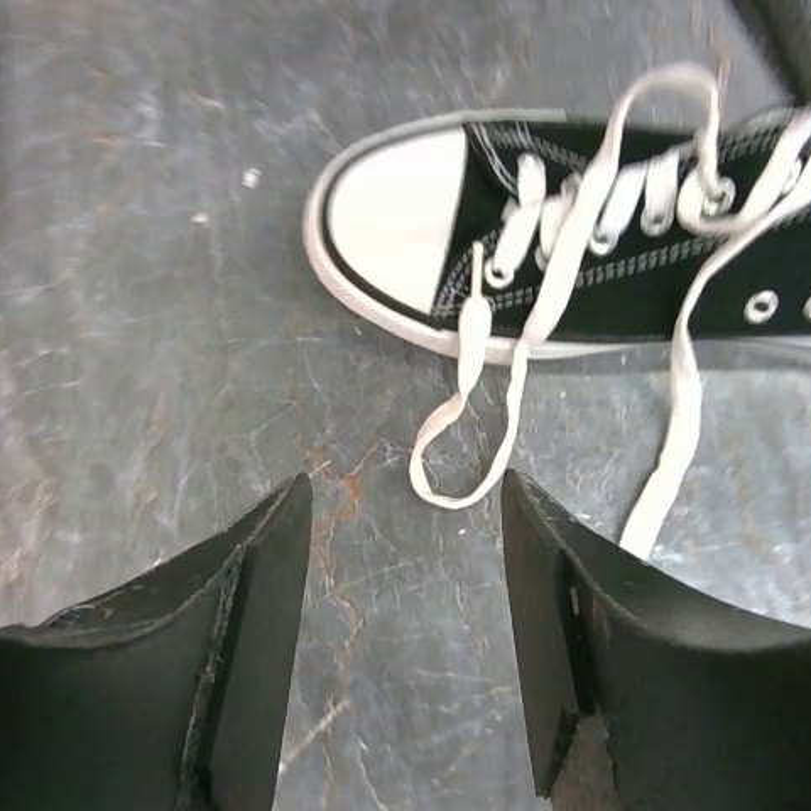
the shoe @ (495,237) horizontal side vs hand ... right
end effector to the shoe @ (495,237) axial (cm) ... 9
